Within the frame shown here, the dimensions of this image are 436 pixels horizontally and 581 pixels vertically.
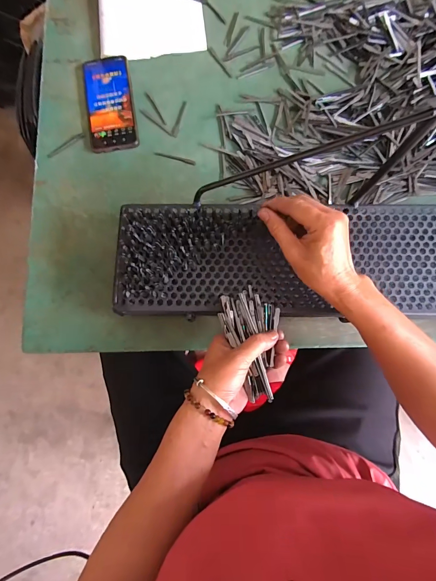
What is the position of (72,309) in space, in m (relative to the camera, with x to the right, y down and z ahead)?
(-0.218, 0.028, 0.446)

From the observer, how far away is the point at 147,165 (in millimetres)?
480

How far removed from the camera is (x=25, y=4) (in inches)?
32.68

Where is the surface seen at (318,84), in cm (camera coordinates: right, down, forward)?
(16.6, -34.1, 50.1)

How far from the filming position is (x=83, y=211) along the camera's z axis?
0.466 meters

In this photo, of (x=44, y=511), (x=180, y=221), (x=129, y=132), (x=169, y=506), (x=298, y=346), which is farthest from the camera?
(x=44, y=511)

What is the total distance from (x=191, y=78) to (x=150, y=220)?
0.303 meters

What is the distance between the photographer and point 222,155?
1.569ft

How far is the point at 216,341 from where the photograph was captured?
0.349 m

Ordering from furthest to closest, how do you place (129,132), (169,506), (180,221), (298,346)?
(129,132)
(298,346)
(180,221)
(169,506)

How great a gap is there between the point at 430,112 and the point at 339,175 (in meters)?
0.232

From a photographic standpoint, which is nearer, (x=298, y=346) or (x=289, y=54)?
(x=298, y=346)

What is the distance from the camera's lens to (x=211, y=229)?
14.92 inches

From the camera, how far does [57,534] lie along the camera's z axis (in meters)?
0.965

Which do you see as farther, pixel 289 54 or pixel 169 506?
pixel 289 54

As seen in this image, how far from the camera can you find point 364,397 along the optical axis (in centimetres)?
44.6

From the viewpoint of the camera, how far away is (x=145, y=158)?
481mm

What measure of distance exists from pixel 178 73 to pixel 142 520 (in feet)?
2.057

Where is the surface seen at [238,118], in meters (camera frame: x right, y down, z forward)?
(0.034, -0.279, 0.490)

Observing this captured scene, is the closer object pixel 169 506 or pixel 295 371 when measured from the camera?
pixel 169 506

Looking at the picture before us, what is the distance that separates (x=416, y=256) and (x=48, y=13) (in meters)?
0.719

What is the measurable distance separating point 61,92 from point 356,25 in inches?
19.66

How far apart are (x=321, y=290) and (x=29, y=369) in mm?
1061
